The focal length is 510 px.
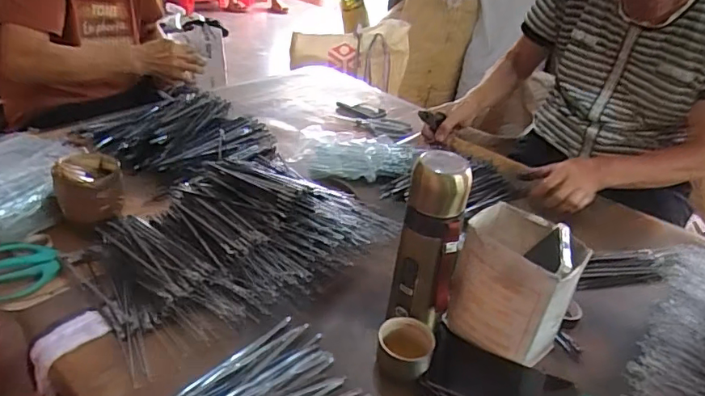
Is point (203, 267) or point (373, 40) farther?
point (373, 40)

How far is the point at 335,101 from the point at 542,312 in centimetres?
83.3

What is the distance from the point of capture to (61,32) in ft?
3.317

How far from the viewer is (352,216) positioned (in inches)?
29.51

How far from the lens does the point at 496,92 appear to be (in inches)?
45.01

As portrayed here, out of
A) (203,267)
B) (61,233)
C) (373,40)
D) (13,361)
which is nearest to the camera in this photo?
(203,267)

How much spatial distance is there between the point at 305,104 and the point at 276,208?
21.91 inches

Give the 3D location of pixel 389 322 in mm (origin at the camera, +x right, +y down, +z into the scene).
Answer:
(43, 147, 602)

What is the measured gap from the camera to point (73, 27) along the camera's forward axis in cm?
103.7

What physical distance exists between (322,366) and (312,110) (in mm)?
704

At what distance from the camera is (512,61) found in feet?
3.834

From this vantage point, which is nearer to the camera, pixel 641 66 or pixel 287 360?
pixel 287 360

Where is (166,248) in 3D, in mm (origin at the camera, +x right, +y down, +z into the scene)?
(-244, 66, 671)

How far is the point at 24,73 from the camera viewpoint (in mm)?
998

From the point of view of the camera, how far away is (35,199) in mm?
720

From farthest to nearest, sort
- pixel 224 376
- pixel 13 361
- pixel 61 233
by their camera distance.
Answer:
pixel 13 361 > pixel 61 233 > pixel 224 376

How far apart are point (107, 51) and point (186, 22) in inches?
49.20

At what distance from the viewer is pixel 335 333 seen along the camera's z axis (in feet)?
2.128

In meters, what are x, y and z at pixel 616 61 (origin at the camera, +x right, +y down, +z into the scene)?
(0.542, -0.281, 1.048)

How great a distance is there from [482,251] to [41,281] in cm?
55.9

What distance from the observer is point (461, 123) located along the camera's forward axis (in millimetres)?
1076

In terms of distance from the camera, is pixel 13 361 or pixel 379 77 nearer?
pixel 13 361

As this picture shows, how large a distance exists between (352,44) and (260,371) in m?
1.325
